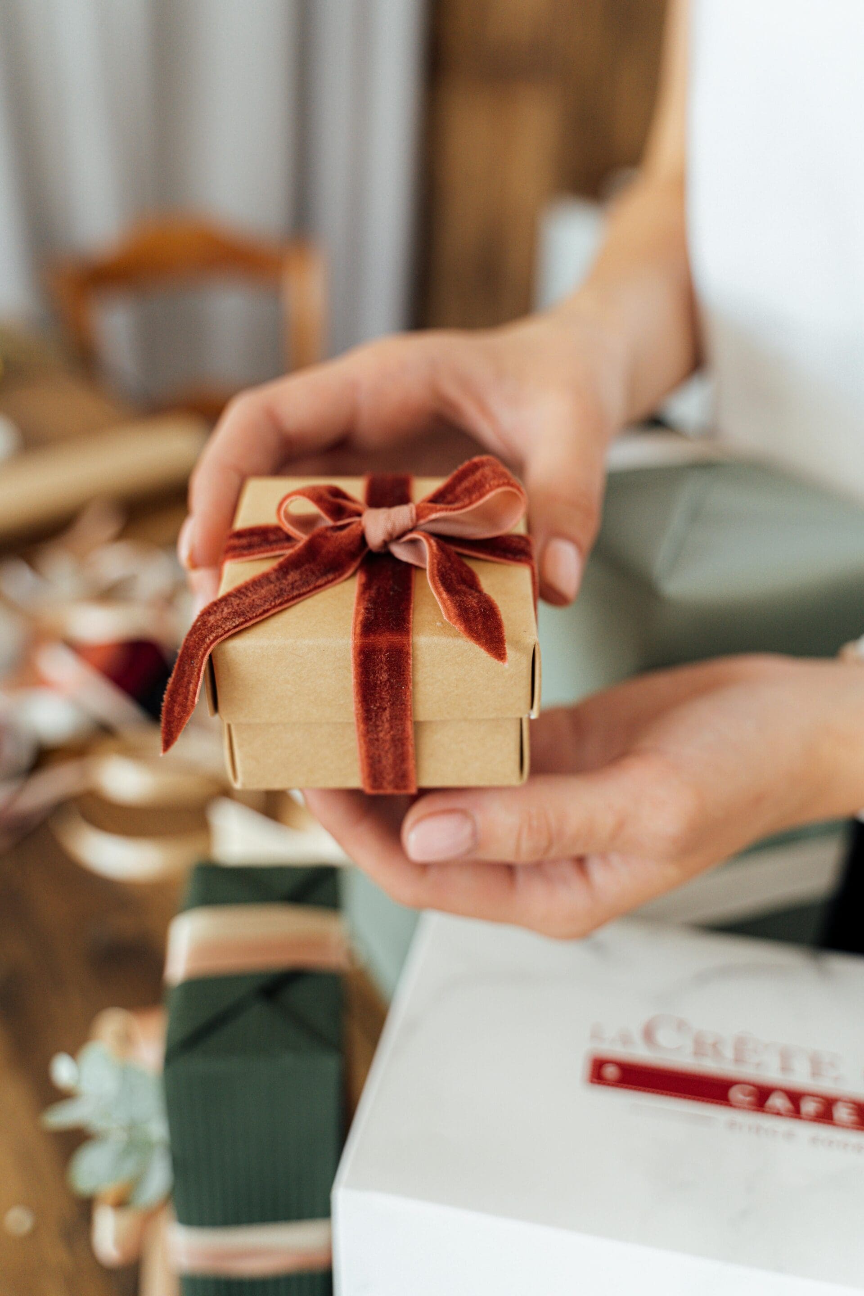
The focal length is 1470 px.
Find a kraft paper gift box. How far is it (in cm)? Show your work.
Position in the image: (316, 679)
Edges: (210, 661), (537, 697)
Span in pixels = sqrt((537 - 210)**2 + (697 - 661)**2) = 329 px
Physical span ~ 7.4 cm
Distance from the camera = focal length * physical span / span in pixels = 1470 * 7.4 / 329 = 33.1 cm
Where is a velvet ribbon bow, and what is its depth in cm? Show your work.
Position in the image: (377, 592)
Edges: (162, 730), (522, 491)
Span in pixels = sqrt((522 - 162)**2 + (730 - 491)**2) = 432 px
Physical span ~ 10.0 cm
Distance from the camera = focal length * physical span / span in pixels = 1470 * 10.0 / 432 = 34.0 cm
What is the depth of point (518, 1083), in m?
0.359
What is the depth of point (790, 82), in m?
0.479
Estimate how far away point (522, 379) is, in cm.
45.6
